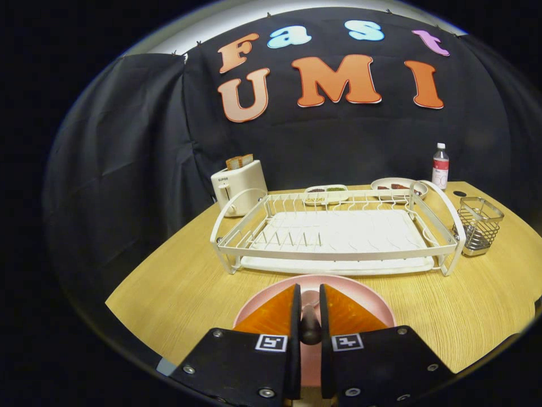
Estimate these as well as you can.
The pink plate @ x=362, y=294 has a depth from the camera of 191 mm.
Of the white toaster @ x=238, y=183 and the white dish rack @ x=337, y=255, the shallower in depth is the white dish rack.
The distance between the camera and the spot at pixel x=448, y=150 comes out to 485 mm.
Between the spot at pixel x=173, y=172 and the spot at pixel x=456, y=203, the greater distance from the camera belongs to the spot at pixel x=173, y=172.
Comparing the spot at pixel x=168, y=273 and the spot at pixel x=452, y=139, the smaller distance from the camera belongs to the spot at pixel x=168, y=273.
